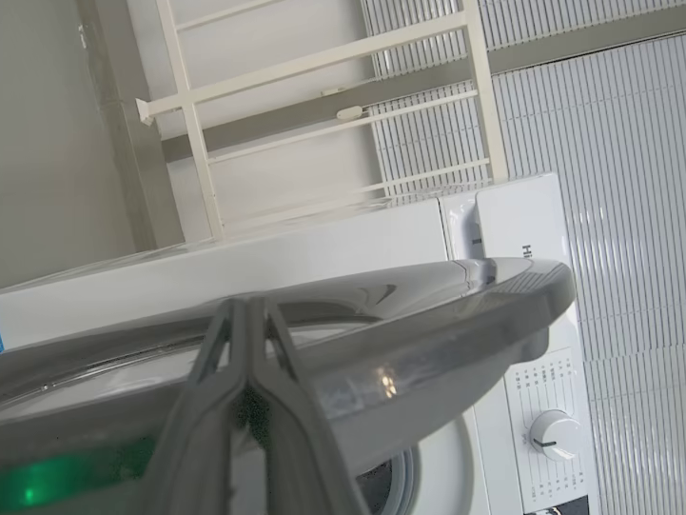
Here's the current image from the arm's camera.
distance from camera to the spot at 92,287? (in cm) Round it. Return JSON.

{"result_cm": 54}

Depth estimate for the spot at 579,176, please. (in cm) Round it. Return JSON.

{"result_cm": 145}

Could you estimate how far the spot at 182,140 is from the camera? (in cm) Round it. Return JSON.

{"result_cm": 148}

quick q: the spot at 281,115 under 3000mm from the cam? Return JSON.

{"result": true}

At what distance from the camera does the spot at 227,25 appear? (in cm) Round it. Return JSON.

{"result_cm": 146}

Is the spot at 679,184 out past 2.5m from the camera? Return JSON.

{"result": false}

